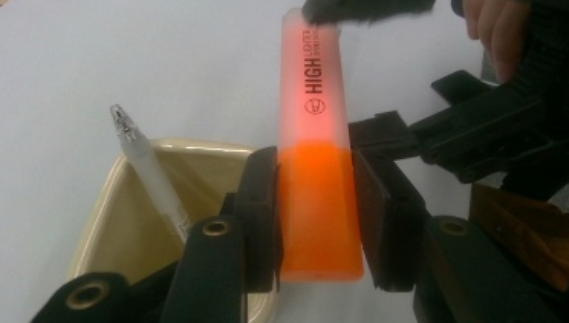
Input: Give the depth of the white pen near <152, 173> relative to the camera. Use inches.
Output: 5.9
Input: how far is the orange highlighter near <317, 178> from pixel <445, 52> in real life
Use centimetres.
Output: 33.4
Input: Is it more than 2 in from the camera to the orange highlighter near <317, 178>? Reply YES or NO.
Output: YES
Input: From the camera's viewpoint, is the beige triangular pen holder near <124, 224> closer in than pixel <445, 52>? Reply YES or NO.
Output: YES
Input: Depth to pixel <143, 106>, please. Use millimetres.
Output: 295
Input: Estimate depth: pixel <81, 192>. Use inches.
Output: 10.0
